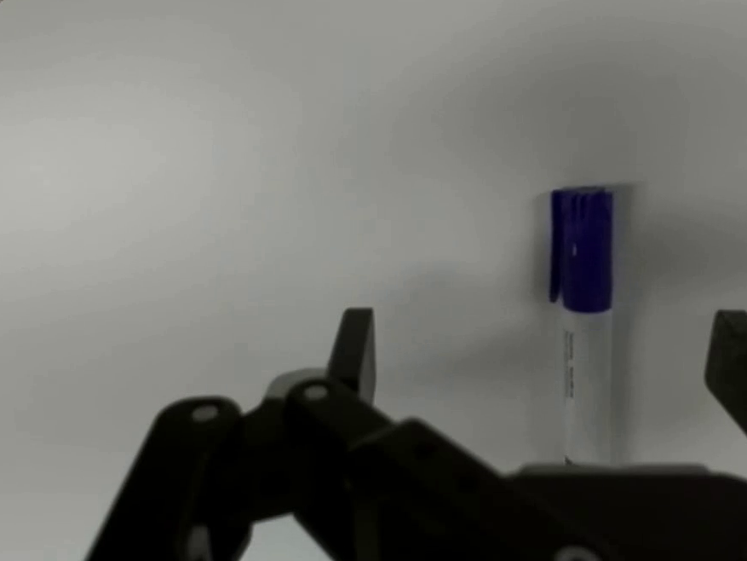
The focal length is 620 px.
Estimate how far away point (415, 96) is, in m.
0.201
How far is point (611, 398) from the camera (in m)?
0.220
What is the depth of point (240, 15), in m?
0.202
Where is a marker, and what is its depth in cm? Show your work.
Position in the image: (582, 205)
Endpoints: (558, 324), (610, 325)
Size in pixels = √((610 - 558)² + (325 - 324)²) = 52 px
Physical size ≈ 1.7 cm
Depth = focal length · physical size / size in pixels = 620 · 1.7 / 52 = 20.3 cm
